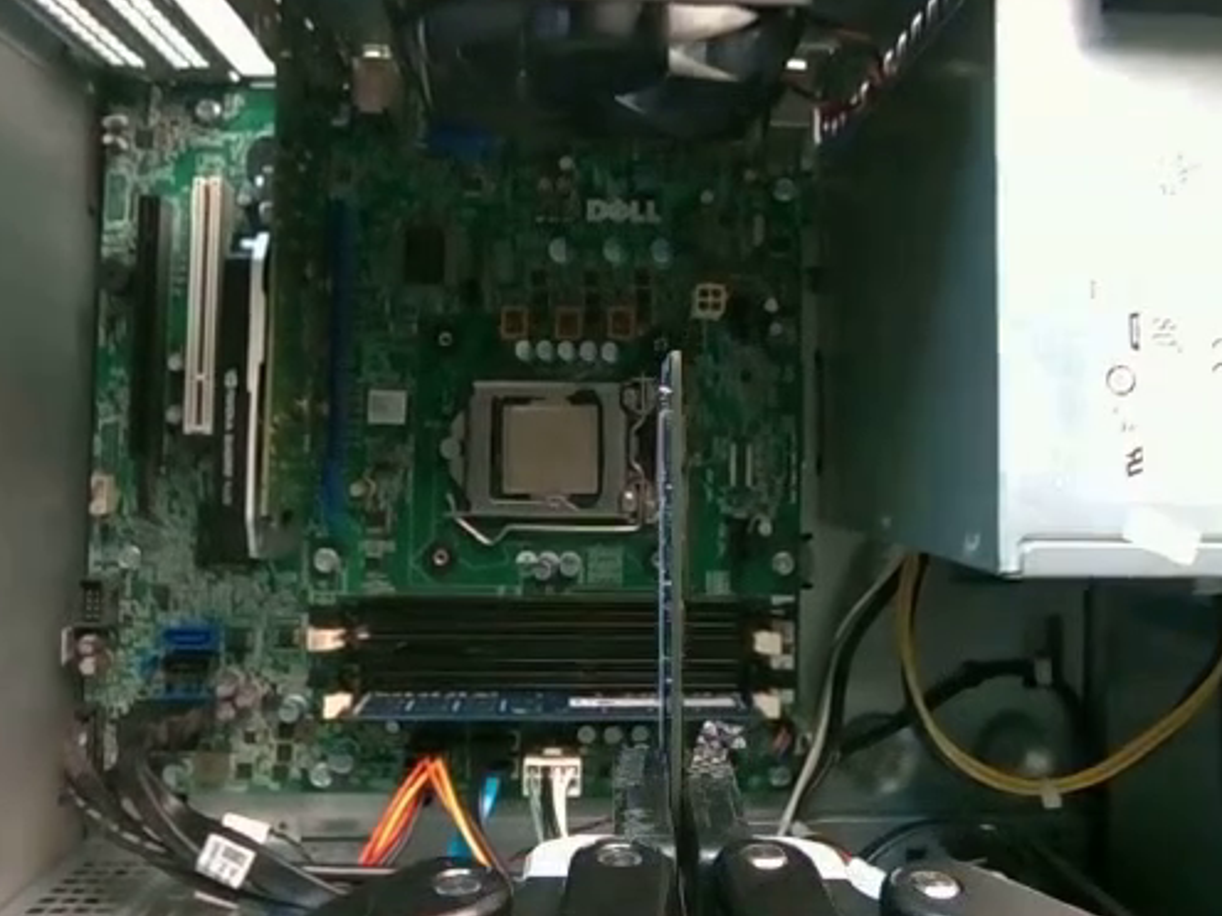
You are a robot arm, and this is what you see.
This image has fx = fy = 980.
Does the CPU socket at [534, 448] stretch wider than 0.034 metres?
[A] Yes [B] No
[A] Yes
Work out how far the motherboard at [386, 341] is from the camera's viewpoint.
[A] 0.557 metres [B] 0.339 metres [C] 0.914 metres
[B] 0.339 metres
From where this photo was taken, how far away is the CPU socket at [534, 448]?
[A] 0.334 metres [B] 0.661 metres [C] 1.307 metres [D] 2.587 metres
[A] 0.334 metres
